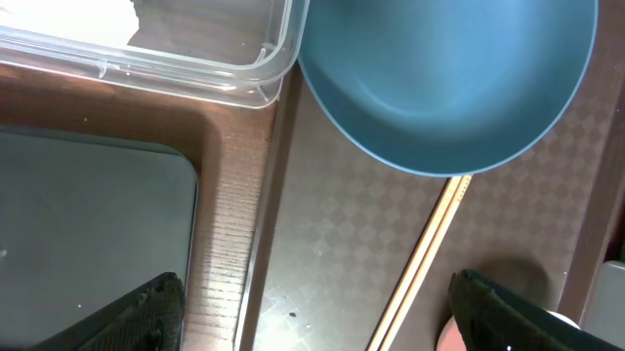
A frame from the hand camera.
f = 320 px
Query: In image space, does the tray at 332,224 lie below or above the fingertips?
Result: In the image, the tray at 332,224 is above the fingertips.
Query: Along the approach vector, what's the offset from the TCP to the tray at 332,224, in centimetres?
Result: To be level with the tray at 332,224, the gripper must still advance 13.8 centimetres.
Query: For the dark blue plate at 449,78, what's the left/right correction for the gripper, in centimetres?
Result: The lateral offset of the dark blue plate at 449,78 from the gripper fingertips is 10.7 centimetres right.
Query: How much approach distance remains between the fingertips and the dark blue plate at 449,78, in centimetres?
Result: For the fingertips to be even with the dark blue plate at 449,78, the arm must advance 18.7 centimetres.
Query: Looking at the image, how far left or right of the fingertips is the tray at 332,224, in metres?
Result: Lining my fingers up with the tray at 332,224 takes a sideways move of 0.014 metres right.
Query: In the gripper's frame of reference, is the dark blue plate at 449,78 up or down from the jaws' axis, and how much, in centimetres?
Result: The gripper's vertical error to the dark blue plate at 449,78, expressed in its own frame, is 3.2 centimetres up.
